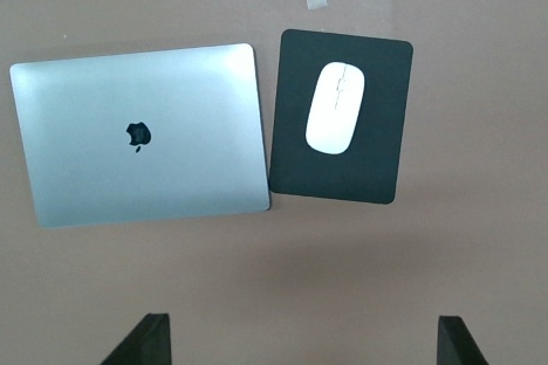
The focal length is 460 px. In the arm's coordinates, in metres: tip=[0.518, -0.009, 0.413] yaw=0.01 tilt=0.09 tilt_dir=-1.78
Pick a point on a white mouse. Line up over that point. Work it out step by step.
White mouse: at (338, 91)
Spot straight below the gripper: (331, 147)
Offset right in the image ≈ 0.010 m
Offset up in the image ≈ 0.069 m
Image right, in the arm's axes = (cos(yaw), sin(yaw)) = (cos(0.01), sin(0.01)) = (1.000, 0.010)
Image up, in the arm's axes = (-sin(yaw), cos(yaw)) = (-0.010, 1.000)
Move = offset right * image right + offset up * image up = 0.010 * (1.000, 0.010) + 0.069 * (-0.010, 1.000) = (0.009, 0.069) m
Goal = tip + move = (0.518, -0.009) + (0.009, 0.069) = (0.527, 0.060) m
Length of the move = sqrt(0.009^2 + 0.069^2) = 0.070 m
Lined up to begin with (within 0.02 m)? 0.070 >= 0.02, so no
